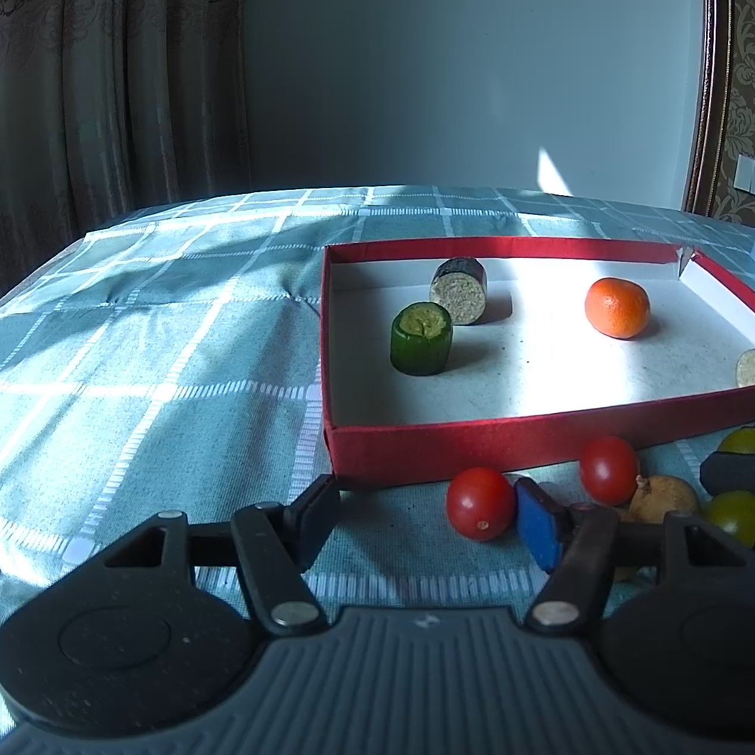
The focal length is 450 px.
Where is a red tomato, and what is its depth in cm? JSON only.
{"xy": [480, 499], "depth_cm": 14.3}
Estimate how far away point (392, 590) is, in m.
0.134
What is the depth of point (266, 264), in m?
0.341
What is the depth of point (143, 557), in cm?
7.4
